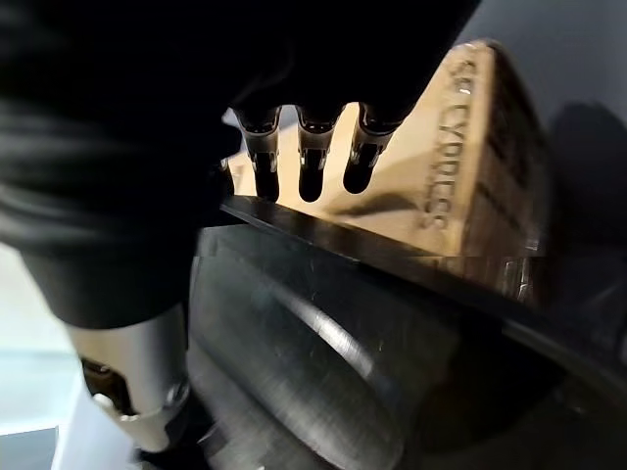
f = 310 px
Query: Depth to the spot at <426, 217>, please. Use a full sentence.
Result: Relative to the camera, the spot at <426, 217> sits at a depth of 150 mm.
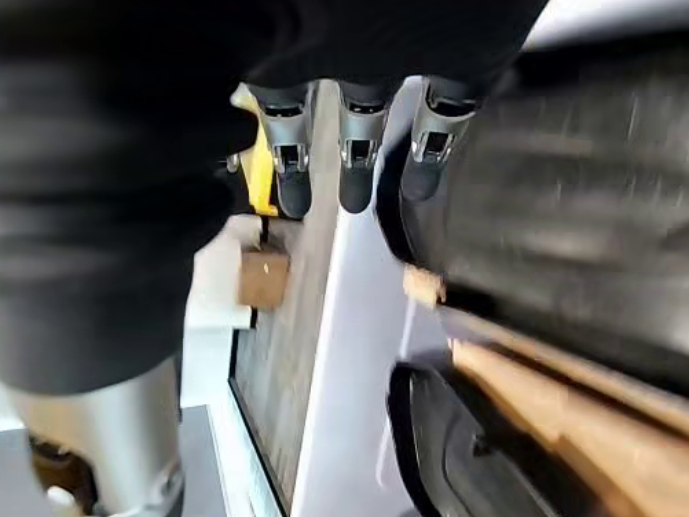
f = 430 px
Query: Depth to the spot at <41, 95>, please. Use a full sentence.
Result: Relative to the camera, the spot at <41, 95> sits at a depth of 44 mm.
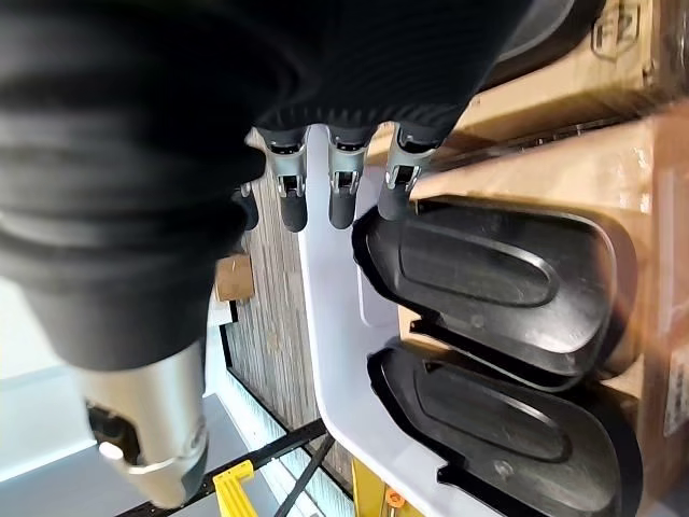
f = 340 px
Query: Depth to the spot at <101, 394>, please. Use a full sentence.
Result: Relative to the camera, the spot at <101, 394> sits at a depth of 62 mm.
